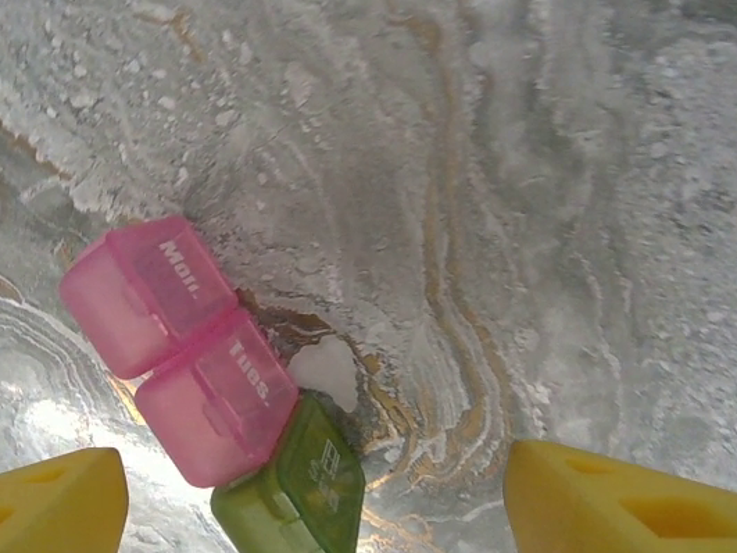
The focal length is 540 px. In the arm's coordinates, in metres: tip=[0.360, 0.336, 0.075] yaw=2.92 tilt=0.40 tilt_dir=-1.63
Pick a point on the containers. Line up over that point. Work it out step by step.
Containers: pixel (211, 389)
Where the gripper would land: (327, 386)
Gap right in the image: about -0.023 m
Gap up in the image: about 0.009 m
Image right, in the arm's axes = (cos(yaw), sin(yaw)) = (cos(2.92), sin(2.92)) = (-0.976, 0.220)
Image up, in the arm's axes = (-sin(yaw), cos(yaw)) = (-0.220, -0.976)
Move = gap right * image right + gap up * image up = -0.023 * (-0.976, 0.220) + 0.009 * (-0.220, -0.976) = (0.020, -0.014) m
New position = tip + move = (0.360, 0.336) + (0.020, -0.014) = (0.380, 0.322) m
Distance to move = sqrt(0.020^2 + (-0.014)^2) = 0.024 m
Already lined up (within 0.02 m)? 0.024 >= 0.02, so no
